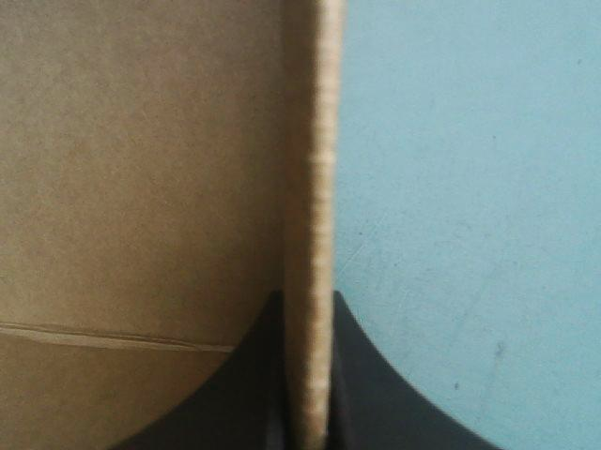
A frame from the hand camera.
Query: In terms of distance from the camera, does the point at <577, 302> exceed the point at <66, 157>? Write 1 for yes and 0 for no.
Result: 1
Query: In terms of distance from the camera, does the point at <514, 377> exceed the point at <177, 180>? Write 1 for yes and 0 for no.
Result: 1
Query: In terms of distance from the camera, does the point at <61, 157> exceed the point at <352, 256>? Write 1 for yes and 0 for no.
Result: 0
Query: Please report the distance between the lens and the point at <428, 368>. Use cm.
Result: 30.5 cm
